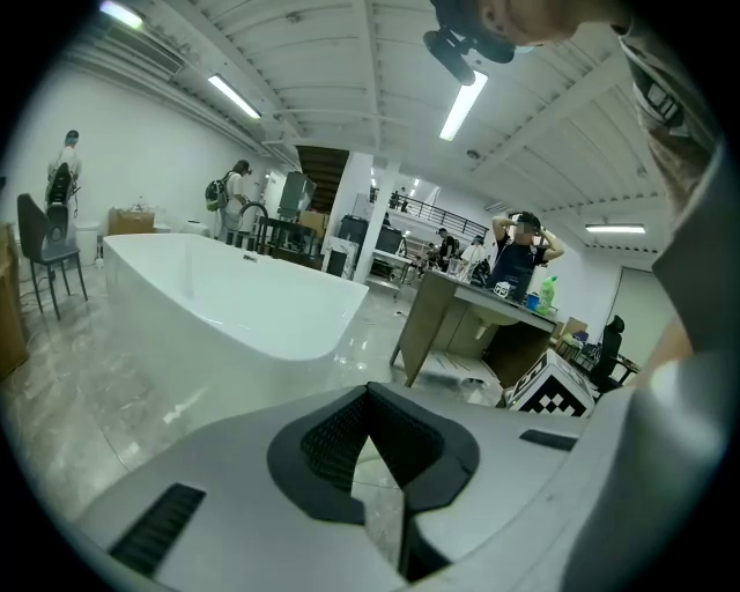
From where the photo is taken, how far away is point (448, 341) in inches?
48.62

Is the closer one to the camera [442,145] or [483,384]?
[483,384]

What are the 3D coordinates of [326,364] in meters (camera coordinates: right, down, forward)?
(-0.082, 0.128, 0.309)

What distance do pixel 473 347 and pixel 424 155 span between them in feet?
11.42

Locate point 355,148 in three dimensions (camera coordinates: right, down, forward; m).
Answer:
(-0.293, -2.878, 2.788)

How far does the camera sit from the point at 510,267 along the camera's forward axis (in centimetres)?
120.2

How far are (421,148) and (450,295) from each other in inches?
134.93

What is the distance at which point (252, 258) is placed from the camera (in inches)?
36.12

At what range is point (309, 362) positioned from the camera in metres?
0.27

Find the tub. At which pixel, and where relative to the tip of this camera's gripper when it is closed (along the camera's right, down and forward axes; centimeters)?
(232,313), offset (-88.3, 5.7, 83.3)

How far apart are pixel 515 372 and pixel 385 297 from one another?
241.6 centimetres

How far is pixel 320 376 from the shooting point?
1.001 feet

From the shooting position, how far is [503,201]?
2.89 meters

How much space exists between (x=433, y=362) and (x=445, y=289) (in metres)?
0.56

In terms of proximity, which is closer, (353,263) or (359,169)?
(353,263)

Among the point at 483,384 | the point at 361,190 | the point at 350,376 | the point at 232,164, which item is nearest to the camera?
the point at 350,376

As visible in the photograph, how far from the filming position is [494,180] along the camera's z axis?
273.3cm

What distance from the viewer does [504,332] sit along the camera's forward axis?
3.735 ft
